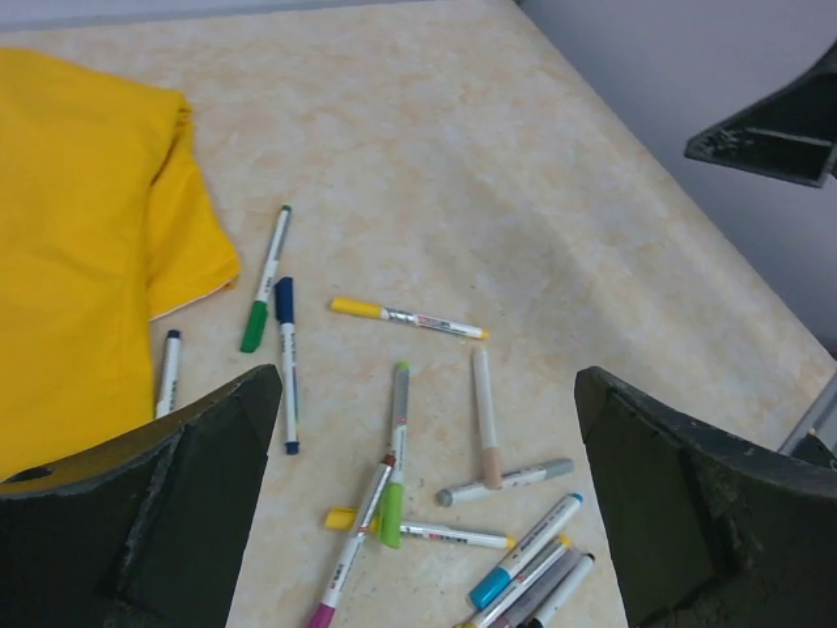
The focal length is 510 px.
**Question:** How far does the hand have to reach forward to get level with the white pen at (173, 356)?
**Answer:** 12.2 centimeters

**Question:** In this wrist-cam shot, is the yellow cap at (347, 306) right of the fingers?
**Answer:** no

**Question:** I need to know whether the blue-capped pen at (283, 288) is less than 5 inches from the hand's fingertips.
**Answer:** no

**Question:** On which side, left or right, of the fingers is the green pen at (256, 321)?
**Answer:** left

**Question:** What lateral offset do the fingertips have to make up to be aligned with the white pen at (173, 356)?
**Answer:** left by 17.7 centimeters

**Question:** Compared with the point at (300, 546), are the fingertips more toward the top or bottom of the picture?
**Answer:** top

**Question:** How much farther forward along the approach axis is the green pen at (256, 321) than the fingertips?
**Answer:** 16.2 centimeters

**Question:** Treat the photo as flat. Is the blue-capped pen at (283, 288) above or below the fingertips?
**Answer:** above

